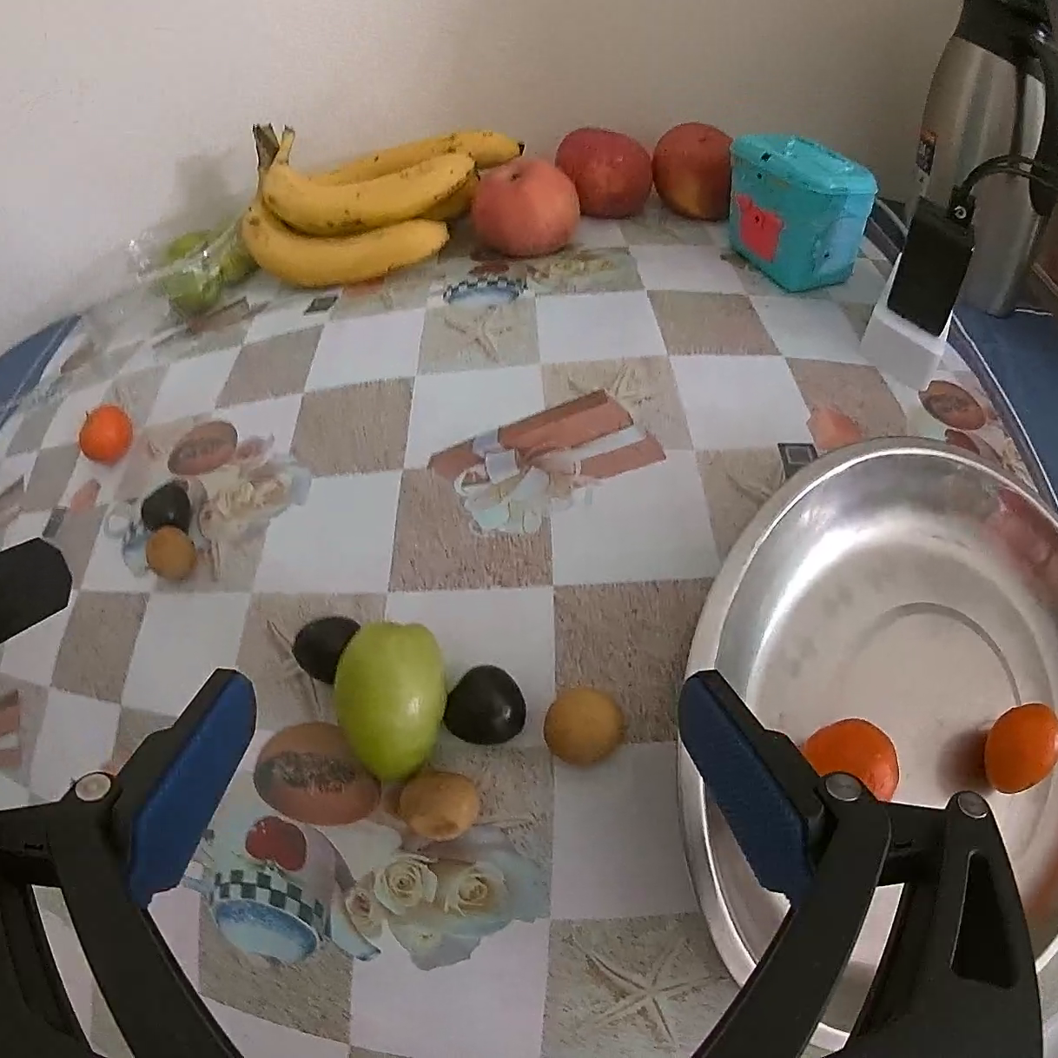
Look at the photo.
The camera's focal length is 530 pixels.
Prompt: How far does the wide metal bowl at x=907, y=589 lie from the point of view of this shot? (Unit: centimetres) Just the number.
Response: 16.2

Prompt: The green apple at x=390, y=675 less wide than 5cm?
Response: Yes.

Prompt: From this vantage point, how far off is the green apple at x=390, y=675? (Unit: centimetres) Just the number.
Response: 15.6

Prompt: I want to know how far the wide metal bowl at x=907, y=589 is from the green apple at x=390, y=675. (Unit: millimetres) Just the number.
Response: 206

